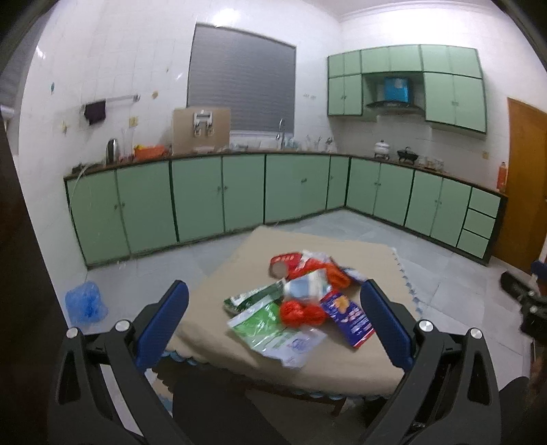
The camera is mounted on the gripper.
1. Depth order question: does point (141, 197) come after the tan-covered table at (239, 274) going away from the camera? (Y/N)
Y
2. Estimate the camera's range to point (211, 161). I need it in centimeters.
Around 162.1 cm
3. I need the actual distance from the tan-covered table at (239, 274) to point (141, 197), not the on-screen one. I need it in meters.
Around 1.250 m
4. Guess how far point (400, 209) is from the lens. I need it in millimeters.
Around 2226 mm
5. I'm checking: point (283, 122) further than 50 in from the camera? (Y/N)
Y
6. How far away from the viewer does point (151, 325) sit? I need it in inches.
Around 3.0 in
